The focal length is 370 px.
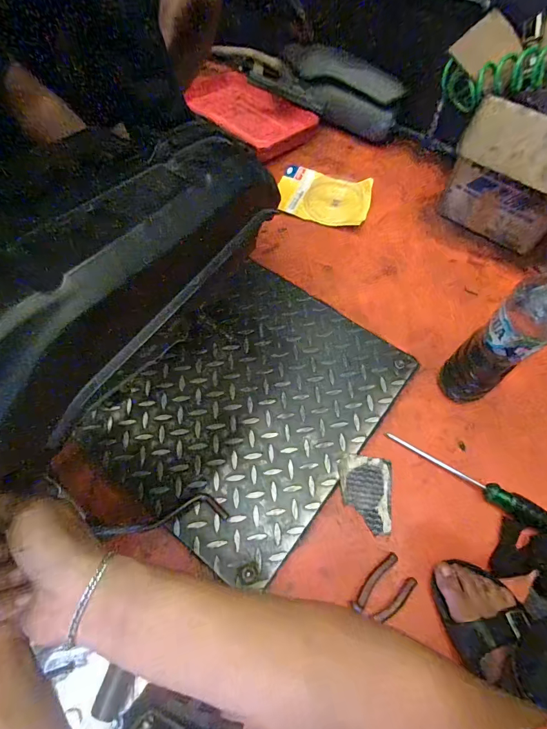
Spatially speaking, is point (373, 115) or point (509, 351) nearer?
point (509, 351)

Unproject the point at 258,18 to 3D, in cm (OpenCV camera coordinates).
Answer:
(-4.3, -97.0, 102.7)

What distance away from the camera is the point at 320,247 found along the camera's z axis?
854 millimetres

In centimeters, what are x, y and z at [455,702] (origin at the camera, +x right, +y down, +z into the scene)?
(10.4, 19.3, 20.9)

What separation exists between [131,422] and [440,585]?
546 millimetres

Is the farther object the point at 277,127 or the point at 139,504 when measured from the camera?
the point at 277,127

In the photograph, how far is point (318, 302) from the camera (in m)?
0.771

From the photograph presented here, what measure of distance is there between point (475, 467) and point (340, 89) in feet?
3.489

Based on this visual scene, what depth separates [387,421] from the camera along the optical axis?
649 mm

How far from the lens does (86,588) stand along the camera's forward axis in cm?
24.0

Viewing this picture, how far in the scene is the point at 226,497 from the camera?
0.588 meters

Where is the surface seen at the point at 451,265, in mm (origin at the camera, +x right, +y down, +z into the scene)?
(402, -223, 827)

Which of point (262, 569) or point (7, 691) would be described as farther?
point (262, 569)

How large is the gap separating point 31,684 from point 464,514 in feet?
1.870

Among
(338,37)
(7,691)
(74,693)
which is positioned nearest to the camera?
(7,691)

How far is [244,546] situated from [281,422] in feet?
0.670

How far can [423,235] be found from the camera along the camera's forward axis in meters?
0.863

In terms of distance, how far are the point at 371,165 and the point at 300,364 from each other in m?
0.656

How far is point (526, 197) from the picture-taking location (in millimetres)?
729

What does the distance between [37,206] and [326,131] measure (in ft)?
2.833

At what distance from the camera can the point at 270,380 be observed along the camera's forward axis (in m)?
0.683

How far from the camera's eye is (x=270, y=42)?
1.061 m

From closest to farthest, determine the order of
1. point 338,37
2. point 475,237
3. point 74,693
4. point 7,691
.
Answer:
point 7,691
point 74,693
point 475,237
point 338,37
